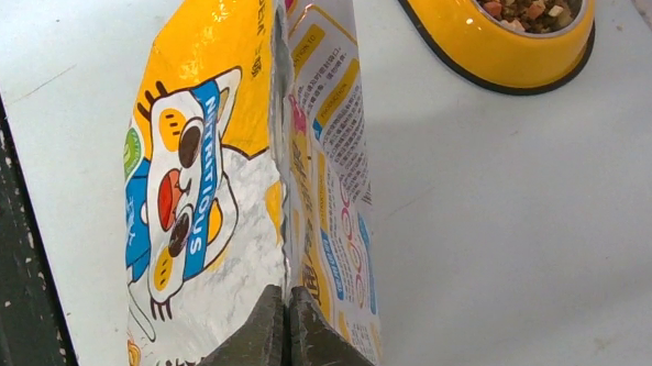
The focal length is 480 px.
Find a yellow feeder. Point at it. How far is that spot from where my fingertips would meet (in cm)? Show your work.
Where the fingertips would meet: pixel (286, 297), depth ≈ 14.9 cm
Yellow feeder: pixel (516, 63), depth ≈ 48.6 cm
Forward = object depth - fingertip depth = 48.6 - 14.9 = 33.7 cm
Right of the fingertips ≈ 23.6 cm
Down from the fingertips ≈ -20.1 cm
Total distance = √(forward² + right² + down²) = √(33.7² + 23.6² + (-20.1)²) = 45.8 cm
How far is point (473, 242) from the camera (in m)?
0.448
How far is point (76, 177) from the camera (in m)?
0.424
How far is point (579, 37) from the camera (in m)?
0.492
